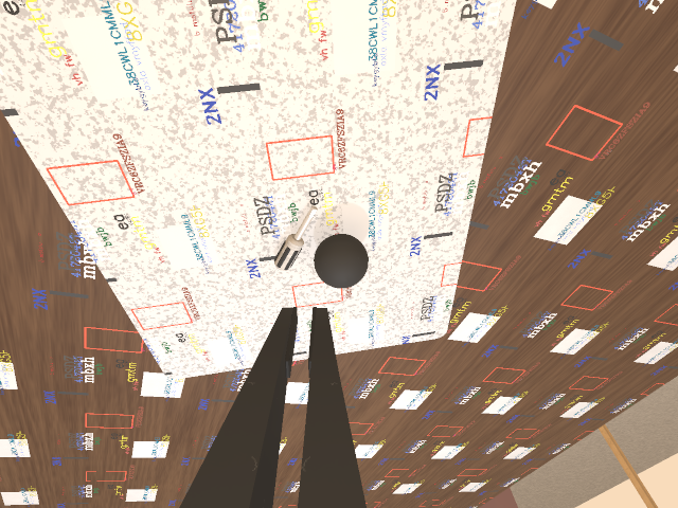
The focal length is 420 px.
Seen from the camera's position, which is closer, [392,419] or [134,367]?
[134,367]

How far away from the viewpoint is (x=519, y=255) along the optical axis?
0.514m

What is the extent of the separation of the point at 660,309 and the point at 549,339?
0.573 ft

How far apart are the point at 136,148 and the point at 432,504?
1.195 metres

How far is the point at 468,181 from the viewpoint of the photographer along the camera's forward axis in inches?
16.69

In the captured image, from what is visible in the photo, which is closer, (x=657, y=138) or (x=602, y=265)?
(x=657, y=138)

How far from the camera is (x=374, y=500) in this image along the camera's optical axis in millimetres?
1051

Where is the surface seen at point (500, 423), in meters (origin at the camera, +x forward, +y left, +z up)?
(0.849, -0.329, -0.347)

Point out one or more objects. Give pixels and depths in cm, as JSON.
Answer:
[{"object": "ball", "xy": [341, 260], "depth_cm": 40.4}, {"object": "screwdriver", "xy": [293, 245], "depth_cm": 42.2}]

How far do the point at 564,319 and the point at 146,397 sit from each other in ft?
2.047

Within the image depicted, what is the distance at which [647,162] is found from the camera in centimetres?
44.5

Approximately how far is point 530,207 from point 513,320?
209 mm

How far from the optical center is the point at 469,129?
1.261 ft

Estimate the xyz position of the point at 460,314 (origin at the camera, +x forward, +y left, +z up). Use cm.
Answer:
(57.8, -16.8, -8.5)

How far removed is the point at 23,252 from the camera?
0.404m

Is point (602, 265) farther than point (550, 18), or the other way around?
point (602, 265)

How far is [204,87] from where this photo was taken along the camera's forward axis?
325 millimetres

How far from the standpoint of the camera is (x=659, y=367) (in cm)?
78.4
